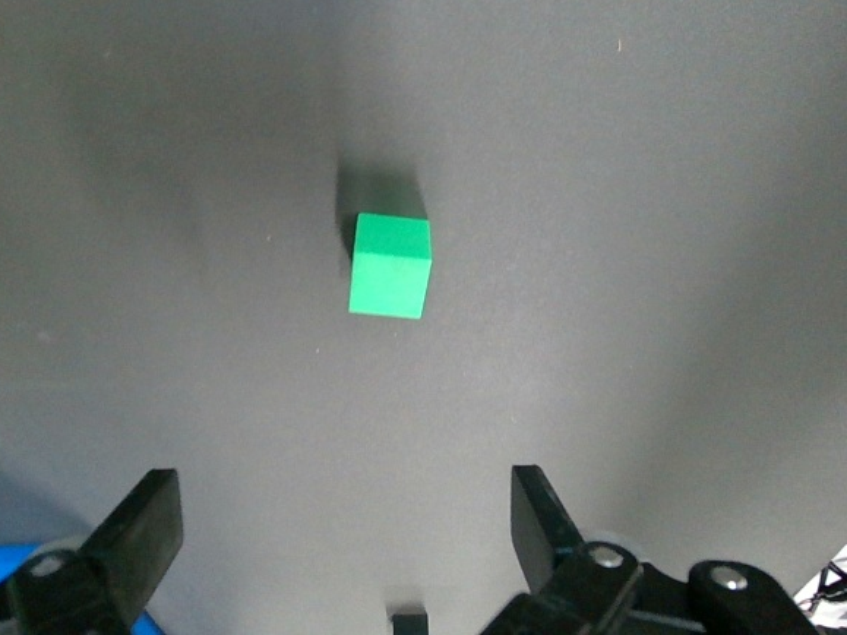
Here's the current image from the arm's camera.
For my lab report, what is the width of the green cube at <389, 246>?
A: 3.4 cm
B: 1.8 cm
-> A
Need depth of the green cube at <389, 246> from the camera.
A: 25.7 cm
B: 61.4 cm
C: 39.8 cm
-> A
